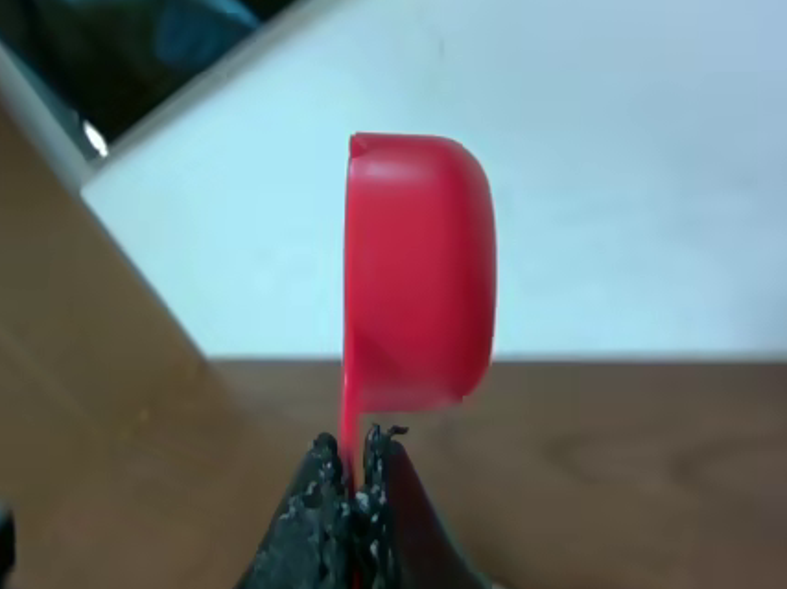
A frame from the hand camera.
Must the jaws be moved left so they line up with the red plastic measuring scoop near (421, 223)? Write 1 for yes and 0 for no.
0
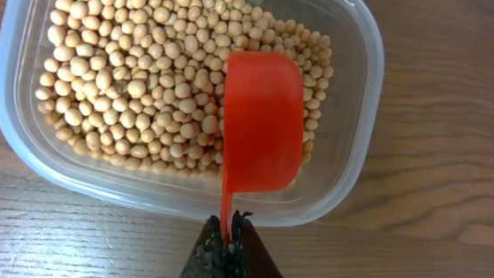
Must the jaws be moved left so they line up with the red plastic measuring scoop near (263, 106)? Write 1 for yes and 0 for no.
0
